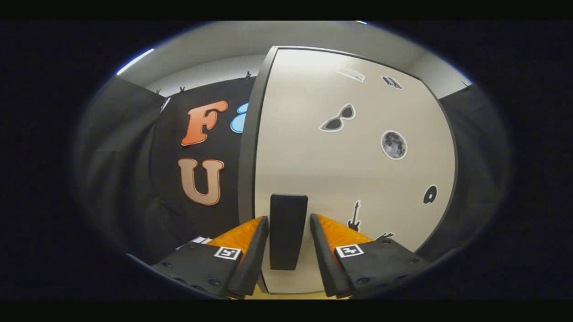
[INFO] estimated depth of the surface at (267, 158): 0.165 meters
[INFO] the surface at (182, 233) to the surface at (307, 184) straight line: 1.069 meters
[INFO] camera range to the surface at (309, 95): 0.171 meters
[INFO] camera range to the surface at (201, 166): 0.718 meters
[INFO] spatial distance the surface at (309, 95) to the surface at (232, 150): 0.617 meters
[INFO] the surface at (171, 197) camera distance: 0.733 meters
